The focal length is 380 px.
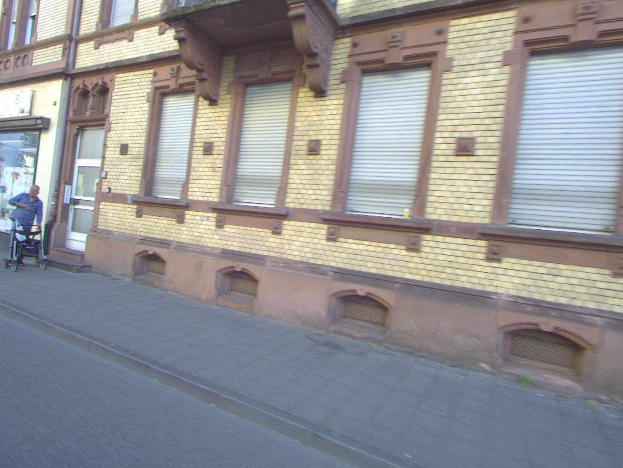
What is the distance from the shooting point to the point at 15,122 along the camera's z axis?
968 cm

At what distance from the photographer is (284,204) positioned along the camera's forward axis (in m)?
6.34

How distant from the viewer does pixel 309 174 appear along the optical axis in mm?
6173

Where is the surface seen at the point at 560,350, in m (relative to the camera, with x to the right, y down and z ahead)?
(2.91, 1.32, 4.65)

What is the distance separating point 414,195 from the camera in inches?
220

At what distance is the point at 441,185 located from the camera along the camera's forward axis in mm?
5237

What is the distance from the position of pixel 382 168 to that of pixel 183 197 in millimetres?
3871

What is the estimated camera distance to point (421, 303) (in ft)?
16.9

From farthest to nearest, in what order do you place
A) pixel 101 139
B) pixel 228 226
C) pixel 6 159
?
pixel 6 159 > pixel 101 139 > pixel 228 226

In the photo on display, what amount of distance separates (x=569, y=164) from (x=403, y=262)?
225 cm

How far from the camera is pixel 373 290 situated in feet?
17.9

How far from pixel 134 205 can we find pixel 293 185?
385cm

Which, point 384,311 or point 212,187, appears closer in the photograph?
point 384,311

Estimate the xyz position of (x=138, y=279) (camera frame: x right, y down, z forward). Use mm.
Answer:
(-3554, 894, 7675)

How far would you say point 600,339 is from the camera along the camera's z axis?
4.30 metres

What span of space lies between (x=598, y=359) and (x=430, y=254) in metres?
2.06

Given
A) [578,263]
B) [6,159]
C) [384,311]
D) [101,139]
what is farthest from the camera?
[6,159]

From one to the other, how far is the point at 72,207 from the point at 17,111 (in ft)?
10.6

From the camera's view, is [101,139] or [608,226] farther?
[101,139]

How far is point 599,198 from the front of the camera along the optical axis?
4659mm

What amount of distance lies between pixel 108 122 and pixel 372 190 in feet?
21.0

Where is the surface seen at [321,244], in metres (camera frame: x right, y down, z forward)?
(0.15, 0.16, 6.00)

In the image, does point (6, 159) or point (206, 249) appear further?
point (6, 159)
